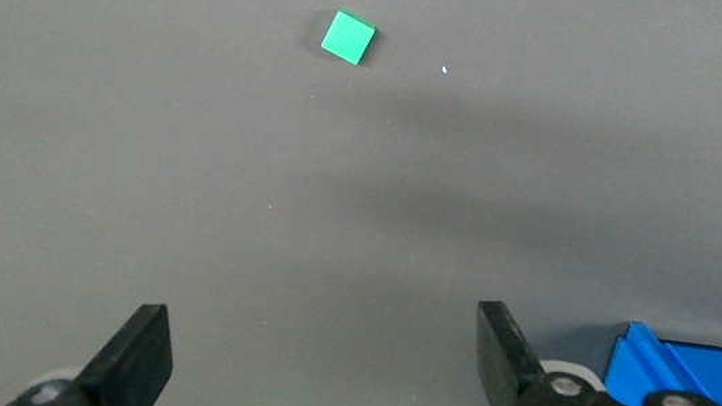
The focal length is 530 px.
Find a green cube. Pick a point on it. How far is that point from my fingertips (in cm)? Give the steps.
Where the fingertips would meet: at (325, 337), depth ≈ 16.4 cm
Green cube: at (349, 36), depth ≈ 46.6 cm
Forward = object depth − fingertip depth = 46.6 − 16.4 = 30.2 cm
Right of the fingertips ≈ 0.2 cm
Down from the fingertips ≈ -15.2 cm
Total distance = √(forward² + right² + down²) = √(30.2² + 0.2² + (-15.2)²) = 33.8 cm
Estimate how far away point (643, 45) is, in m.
0.48
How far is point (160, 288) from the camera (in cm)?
58.8
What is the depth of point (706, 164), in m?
0.51
